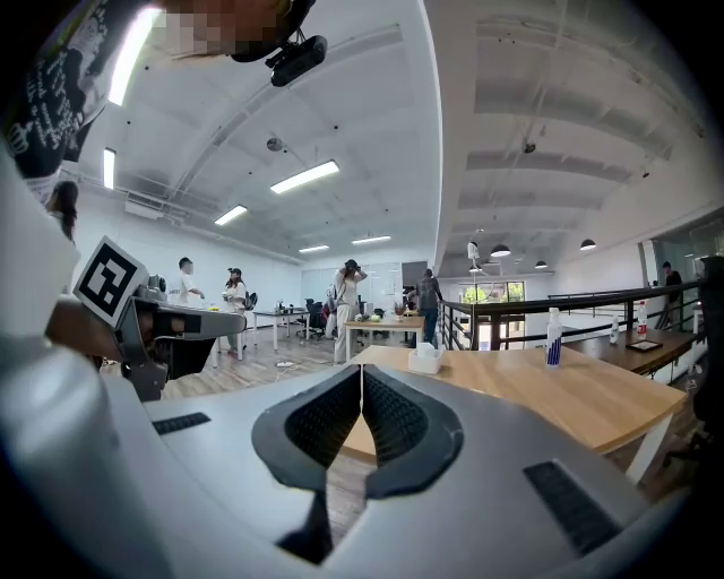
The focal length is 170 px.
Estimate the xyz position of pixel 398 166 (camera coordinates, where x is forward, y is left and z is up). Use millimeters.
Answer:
(3019, -715, 2376)

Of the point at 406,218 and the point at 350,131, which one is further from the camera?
the point at 406,218

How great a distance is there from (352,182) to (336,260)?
3.354 meters

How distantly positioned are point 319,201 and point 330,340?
3695mm

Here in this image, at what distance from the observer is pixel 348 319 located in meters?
2.393

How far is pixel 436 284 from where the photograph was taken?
3.302m

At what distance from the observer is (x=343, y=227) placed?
5.887 metres

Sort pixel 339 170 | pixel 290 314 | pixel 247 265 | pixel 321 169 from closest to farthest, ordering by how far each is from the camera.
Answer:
pixel 321 169, pixel 339 170, pixel 290 314, pixel 247 265

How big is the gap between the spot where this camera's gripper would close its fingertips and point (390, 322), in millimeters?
2155

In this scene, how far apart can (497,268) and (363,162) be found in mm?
6249

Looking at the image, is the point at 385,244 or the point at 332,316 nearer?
the point at 332,316

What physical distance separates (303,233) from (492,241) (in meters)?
7.269

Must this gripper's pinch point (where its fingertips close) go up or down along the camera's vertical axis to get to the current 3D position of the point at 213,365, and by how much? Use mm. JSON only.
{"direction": "down", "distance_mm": 1196}

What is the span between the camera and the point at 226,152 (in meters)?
2.140

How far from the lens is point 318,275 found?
6265 mm

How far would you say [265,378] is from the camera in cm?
194.6

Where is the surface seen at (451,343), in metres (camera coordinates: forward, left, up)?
(2.161, -1.232, -0.813)

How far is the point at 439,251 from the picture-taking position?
12.237ft

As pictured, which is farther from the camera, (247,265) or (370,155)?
(247,265)

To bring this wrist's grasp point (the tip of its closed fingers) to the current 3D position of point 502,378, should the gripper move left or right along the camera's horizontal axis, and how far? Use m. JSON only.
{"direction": "right", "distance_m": 0.534}

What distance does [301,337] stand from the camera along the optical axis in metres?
4.514

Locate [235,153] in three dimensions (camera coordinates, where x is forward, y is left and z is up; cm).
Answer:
(222.9, 232.2, 240.3)

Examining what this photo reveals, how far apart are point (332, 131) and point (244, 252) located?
182.77 inches

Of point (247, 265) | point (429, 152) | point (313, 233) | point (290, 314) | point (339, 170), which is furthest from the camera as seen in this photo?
point (313, 233)

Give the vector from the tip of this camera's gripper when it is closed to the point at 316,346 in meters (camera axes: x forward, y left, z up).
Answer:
(3.599, 1.063, -1.357)

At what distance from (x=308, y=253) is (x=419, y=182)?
4.966 m

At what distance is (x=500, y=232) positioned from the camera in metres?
4.996
